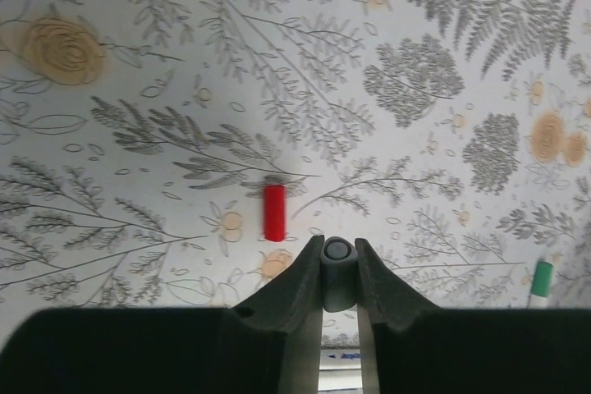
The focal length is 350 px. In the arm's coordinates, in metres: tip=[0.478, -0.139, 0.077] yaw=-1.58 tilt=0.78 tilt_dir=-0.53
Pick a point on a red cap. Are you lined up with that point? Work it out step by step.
Red cap: at (274, 192)
Spot straight below the gripper: (292, 210)
Gap right in the image: about -0.011 m
Gap up in the image: about 0.013 m
Image right, in the arm's axes = (cos(yaw), sin(yaw)) = (cos(-1.58), sin(-1.58)) = (-0.009, -1.000)
Image up, in the arm's axes = (-sin(yaw), cos(yaw)) = (1.000, -0.009)
Move = gap right * image right + gap up * image up = -0.011 * (-0.009, -1.000) + 0.013 * (1.000, -0.009) = (0.013, 0.011) m
Goal = tip + move = (0.478, -0.139) + (0.013, 0.011) = (0.491, -0.128) m
Distance to move = sqrt(0.013^2 + 0.011^2) = 0.017 m
Lined up (within 0.02 m)? 0.017 < 0.02, so yes
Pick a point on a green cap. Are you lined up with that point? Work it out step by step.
Green cap: at (544, 268)
Spot straight below the gripper: (292, 210)
Gap right in the image: about 0.232 m
Gap up in the image: about -0.076 m
Image right, in the arm's axes = (cos(yaw), sin(yaw)) = (cos(-1.58), sin(-1.58)) = (-0.009, -1.000)
Image up, in the arm's axes = (-sin(yaw), cos(yaw)) = (1.000, -0.009)
Move = gap right * image right + gap up * image up = 0.232 * (-0.009, -1.000) + (-0.076) * (1.000, -0.009) = (-0.078, -0.231) m
Goal = tip + move = (0.478, -0.139) + (-0.078, -0.231) = (0.400, -0.370) m
Distance to move = sqrt((-0.078)^2 + (-0.231)^2) = 0.244 m
Lined up (within 0.02 m)? 0.244 >= 0.02, so no
